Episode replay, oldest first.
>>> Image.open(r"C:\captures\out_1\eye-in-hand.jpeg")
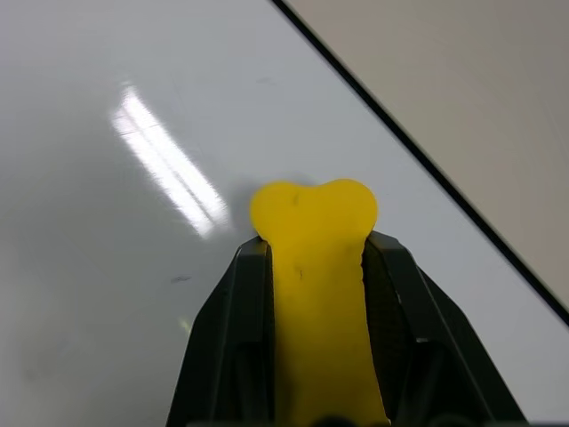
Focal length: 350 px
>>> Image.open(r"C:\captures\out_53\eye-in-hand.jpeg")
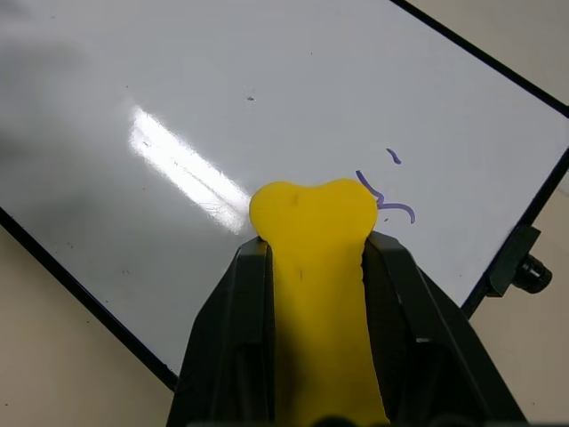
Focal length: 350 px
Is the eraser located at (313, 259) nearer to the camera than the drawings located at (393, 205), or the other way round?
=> The eraser sits closer.
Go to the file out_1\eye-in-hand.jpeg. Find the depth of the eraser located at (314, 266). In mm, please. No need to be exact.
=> The eraser located at (314, 266) sits about 89 millimetres away.
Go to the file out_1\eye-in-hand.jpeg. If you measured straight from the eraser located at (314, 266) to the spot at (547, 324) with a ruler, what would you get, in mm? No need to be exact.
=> Best guess: 97 millimetres.
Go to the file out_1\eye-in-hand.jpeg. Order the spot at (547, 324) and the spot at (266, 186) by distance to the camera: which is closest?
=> The spot at (266, 186) is closest.
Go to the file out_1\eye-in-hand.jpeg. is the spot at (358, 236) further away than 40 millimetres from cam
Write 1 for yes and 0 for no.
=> 1
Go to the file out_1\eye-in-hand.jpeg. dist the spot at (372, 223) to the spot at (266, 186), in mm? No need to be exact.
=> They're about 30 millimetres apart.
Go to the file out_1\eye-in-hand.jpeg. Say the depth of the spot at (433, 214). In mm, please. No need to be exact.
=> Approximately 123 millimetres.
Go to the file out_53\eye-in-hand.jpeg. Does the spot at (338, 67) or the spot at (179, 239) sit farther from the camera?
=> That would be the spot at (338, 67).
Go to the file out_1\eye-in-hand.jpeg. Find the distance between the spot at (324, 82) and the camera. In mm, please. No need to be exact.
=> The depth is 128 millimetres.
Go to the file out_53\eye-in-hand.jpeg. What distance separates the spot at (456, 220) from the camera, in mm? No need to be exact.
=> Somewhere near 124 millimetres.
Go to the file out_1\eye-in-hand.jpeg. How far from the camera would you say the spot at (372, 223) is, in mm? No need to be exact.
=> That's 93 millimetres.
